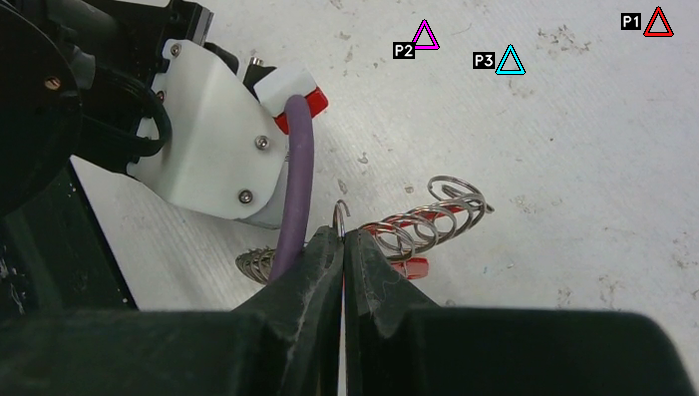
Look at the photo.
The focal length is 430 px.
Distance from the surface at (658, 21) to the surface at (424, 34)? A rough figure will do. 0.17 m.
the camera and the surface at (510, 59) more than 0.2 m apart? Yes.
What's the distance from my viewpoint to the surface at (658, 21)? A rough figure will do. 0.31 m.
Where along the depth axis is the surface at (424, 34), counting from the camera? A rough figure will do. 0.31 m.
